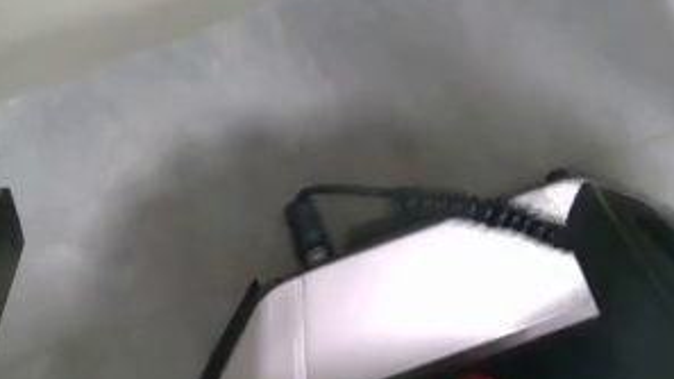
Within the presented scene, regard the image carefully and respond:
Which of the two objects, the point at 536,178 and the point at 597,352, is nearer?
the point at 597,352

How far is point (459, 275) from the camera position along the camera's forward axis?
507 millimetres

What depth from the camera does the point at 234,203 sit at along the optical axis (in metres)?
0.730

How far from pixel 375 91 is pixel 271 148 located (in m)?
0.120

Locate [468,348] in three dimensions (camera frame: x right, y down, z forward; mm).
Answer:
(87, 108, 508)

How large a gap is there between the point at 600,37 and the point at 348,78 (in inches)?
10.22

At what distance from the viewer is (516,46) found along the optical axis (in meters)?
0.788

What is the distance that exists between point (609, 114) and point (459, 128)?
0.501 ft

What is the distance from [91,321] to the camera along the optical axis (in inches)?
27.33

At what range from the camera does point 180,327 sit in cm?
70.9

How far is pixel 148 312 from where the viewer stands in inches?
27.76

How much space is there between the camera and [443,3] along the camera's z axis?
2.569 ft

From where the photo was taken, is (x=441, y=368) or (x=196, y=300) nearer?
(x=441, y=368)

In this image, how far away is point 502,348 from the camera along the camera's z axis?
1.674 ft

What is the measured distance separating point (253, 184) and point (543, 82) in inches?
12.24

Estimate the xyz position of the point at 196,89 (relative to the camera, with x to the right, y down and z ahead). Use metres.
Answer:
(-0.141, -0.099, 0.735)

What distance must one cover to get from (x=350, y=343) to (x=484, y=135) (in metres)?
0.347

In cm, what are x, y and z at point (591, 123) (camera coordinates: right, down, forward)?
(25.2, -6.4, 79.0)

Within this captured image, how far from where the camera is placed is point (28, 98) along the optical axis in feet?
2.313

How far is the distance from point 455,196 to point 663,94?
39.7 cm

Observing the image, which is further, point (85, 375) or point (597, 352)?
point (85, 375)
